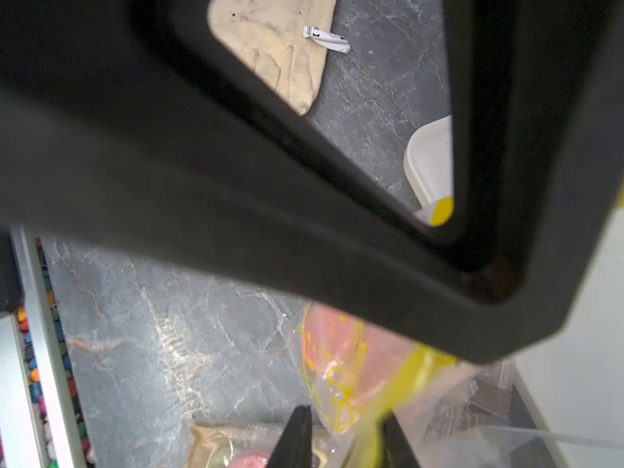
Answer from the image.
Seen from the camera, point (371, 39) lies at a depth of 32.2 centimeters.
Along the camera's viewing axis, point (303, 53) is 30.6 centimeters out.
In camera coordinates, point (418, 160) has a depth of 26.1 centimeters.
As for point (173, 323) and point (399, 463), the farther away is point (173, 323).
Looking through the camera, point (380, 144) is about 28.9 centimeters away.
